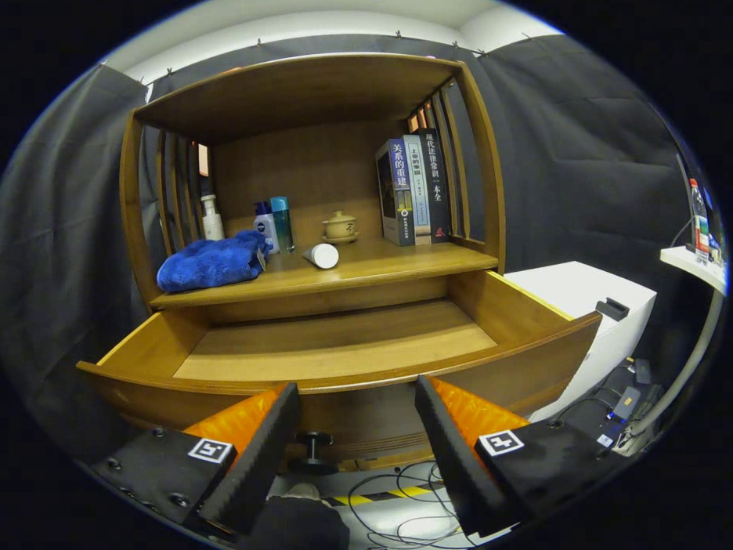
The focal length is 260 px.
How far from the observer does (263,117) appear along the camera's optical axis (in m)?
0.421

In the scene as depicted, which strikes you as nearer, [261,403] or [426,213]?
[261,403]

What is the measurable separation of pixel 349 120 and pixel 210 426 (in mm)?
718

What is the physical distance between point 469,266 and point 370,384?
0.881 ft

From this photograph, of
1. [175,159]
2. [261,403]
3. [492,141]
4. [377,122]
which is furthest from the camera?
[377,122]

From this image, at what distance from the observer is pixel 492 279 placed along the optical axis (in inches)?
13.49

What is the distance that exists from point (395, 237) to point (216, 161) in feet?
1.753

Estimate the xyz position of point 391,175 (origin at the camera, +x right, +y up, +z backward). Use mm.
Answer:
(51, 223, -463)

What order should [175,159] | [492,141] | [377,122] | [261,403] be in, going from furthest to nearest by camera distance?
[377,122] > [175,159] > [492,141] > [261,403]

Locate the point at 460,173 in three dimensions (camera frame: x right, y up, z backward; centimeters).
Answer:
(17.9, 22.0, -42.7)

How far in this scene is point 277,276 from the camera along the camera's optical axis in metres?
0.381

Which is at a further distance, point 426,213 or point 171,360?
point 426,213

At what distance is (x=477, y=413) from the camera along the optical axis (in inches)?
3.72

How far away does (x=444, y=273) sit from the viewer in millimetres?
351

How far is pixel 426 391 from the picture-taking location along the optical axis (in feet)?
0.418

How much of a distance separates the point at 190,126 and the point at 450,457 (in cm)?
63.9

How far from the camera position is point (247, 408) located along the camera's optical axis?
10.2 centimetres

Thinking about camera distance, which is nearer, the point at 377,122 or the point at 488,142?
the point at 488,142

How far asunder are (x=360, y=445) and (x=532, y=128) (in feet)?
4.884

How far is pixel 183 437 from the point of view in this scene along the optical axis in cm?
5.7

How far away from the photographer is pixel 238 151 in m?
0.552

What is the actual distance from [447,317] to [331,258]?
0.250m

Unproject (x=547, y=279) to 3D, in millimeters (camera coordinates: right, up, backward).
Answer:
(557, -10, -646)
